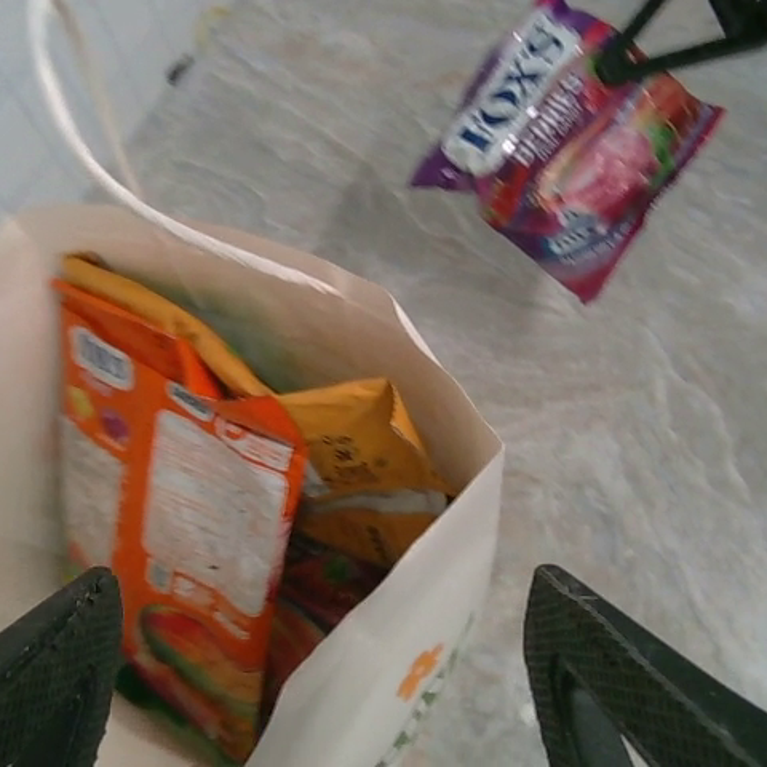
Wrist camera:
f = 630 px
Input: Suppose a hand presses on the camera-view right side of the orange packet at pixel <189, 528> and shoves it sideways; will the orange packet at pixel <189, 528> go away from the gripper or toward the gripper?
Output: away from the gripper
Input: Shifting my gaze from the yellow packet at pixel <357, 456> to the orange packet at pixel <189, 528> in this shot, do my eyes move right or left?
Output: left
